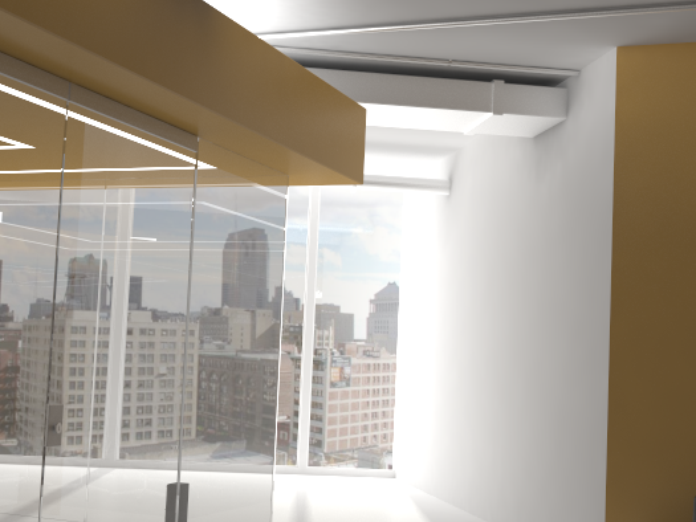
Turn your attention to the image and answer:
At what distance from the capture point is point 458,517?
1338cm

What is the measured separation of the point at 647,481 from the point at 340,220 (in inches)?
350

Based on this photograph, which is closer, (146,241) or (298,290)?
(146,241)

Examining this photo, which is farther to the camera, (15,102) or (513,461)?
(513,461)

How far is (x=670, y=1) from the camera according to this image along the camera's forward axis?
9.04 metres

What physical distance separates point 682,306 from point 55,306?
17.6 ft

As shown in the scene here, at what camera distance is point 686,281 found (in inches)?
390

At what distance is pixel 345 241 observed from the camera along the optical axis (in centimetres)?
1797

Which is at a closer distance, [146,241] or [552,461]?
[146,241]

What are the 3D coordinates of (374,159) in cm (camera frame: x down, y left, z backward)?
(-140, -36, -1626)

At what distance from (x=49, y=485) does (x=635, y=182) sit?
5.66m

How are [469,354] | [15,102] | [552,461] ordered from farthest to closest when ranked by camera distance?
1. [469,354]
2. [552,461]
3. [15,102]

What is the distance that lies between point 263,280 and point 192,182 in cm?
147

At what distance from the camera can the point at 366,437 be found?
17782mm

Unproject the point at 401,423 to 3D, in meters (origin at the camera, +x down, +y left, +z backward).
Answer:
(2.42, -0.79, -17.61)

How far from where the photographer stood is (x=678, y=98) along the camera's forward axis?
1007 cm

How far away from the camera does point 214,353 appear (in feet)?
29.4

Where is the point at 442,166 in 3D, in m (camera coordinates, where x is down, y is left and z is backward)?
(-1.29, -1.27, -16.07)

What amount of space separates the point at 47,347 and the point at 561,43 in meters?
5.47

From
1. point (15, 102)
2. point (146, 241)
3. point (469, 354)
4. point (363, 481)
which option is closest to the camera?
point (15, 102)

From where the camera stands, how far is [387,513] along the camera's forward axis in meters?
13.4

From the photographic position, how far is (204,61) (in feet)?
25.3

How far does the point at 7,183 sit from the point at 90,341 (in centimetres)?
129
